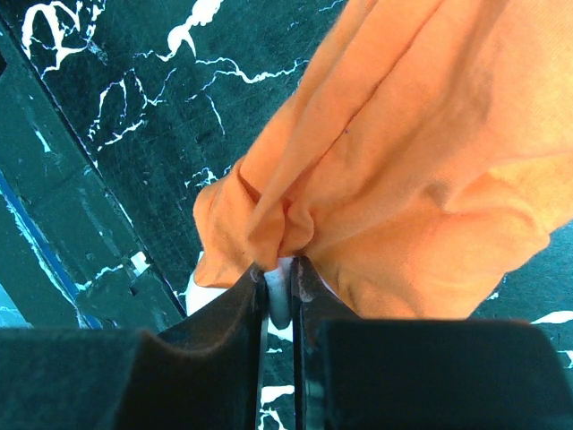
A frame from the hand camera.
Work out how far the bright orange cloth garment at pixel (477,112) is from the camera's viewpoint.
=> ~9.9 cm
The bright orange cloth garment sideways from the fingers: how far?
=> 5.3 cm right
